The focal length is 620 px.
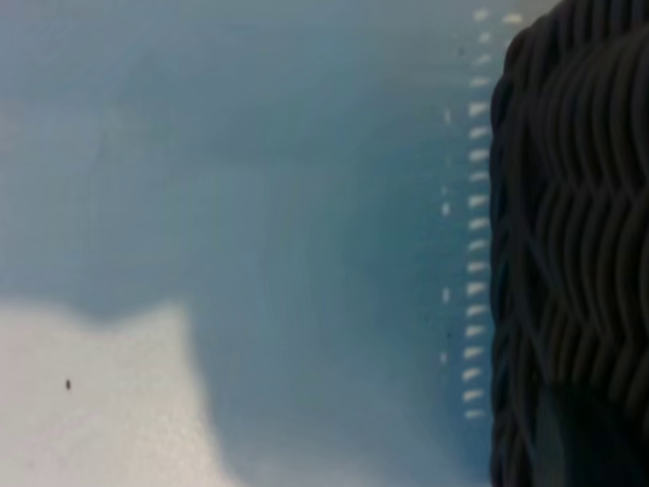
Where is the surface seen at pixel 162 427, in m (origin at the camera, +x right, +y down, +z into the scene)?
(-0.037, 0.042, 0.148)

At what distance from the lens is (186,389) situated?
0.147 meters

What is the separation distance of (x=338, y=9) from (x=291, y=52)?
0.015 meters

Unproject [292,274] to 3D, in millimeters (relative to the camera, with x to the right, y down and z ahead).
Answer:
(-7, 7, 147)

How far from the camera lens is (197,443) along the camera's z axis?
0.150m

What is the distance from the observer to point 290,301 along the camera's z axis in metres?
0.148

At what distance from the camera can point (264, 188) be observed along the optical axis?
143 millimetres

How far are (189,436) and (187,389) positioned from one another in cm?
1.2

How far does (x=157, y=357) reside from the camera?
0.145m

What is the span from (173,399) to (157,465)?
16 millimetres

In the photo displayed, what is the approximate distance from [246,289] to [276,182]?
0.085 ft

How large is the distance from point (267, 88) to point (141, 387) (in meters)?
0.074

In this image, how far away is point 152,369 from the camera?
0.477 ft

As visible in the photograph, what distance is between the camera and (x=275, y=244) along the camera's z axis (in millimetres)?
145

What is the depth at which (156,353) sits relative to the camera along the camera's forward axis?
0.476ft

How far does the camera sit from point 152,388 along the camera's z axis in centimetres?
14.6

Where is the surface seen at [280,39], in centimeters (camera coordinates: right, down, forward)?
(-1.0, -4.6, 14.0)
